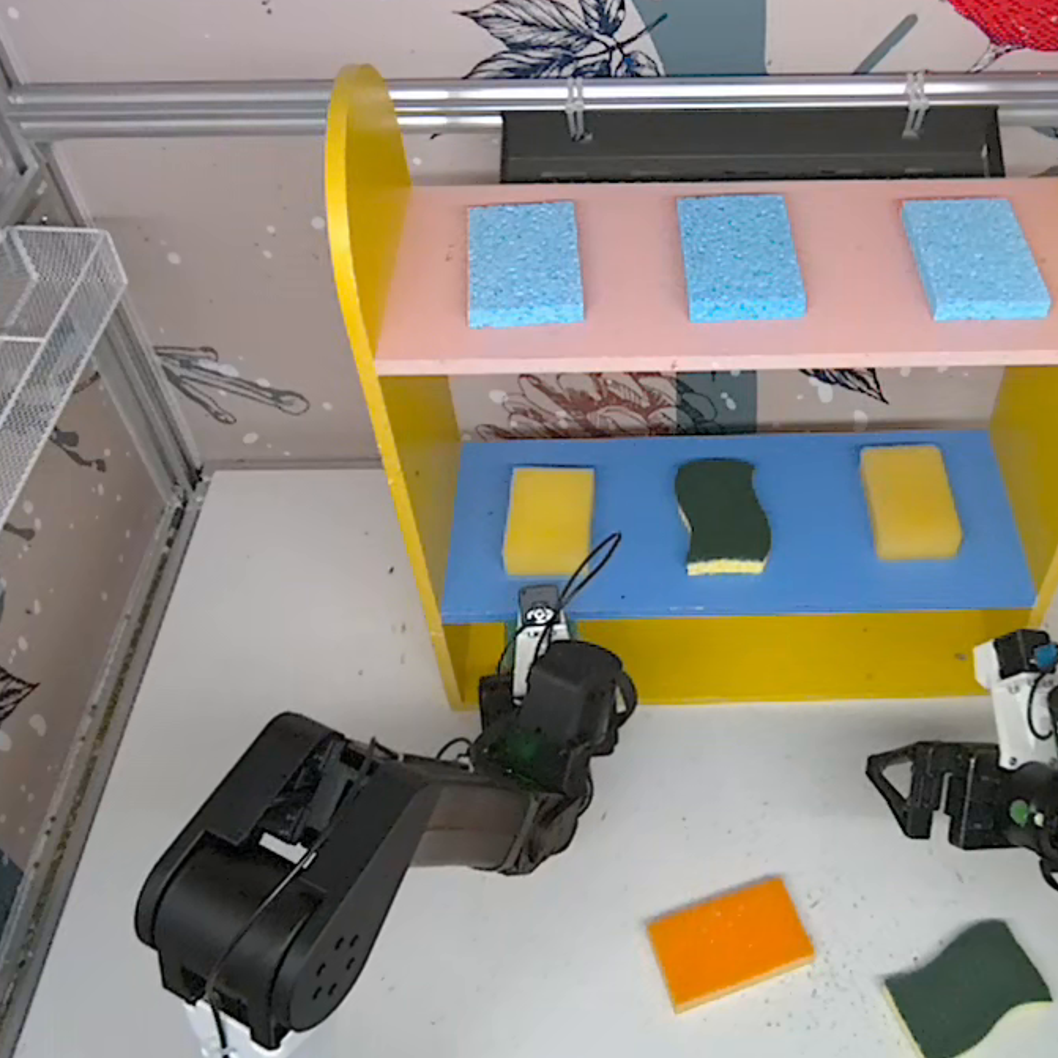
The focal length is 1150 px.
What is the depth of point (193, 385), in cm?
119.9
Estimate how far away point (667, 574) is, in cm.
95.6
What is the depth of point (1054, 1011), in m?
0.859
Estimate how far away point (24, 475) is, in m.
0.804
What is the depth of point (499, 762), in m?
0.806
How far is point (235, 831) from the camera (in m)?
0.532
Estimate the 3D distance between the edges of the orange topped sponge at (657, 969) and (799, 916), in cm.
11.7
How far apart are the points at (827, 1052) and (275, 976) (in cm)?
48.9
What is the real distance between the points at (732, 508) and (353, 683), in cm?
39.0
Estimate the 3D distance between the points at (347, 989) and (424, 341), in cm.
39.3
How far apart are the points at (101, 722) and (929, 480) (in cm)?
80.3
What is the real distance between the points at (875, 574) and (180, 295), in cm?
70.7
